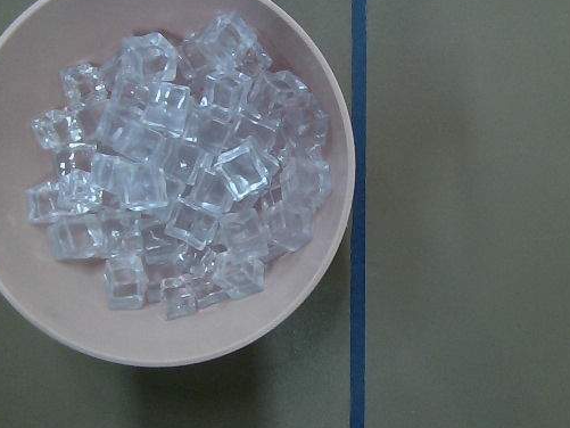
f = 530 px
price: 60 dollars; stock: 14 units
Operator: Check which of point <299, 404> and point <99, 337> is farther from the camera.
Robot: point <299, 404>
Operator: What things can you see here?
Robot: Bowl, clear cubes, blue stripe
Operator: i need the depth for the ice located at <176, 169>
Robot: about 30.8 cm
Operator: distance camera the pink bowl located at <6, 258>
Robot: about 28.9 cm
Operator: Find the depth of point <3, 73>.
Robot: about 28.1 cm
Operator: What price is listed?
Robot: The listed price is 60 dollars.
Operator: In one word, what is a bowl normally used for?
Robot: Holding
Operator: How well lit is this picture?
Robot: It is rather dim, with muted colours and soft shadows.
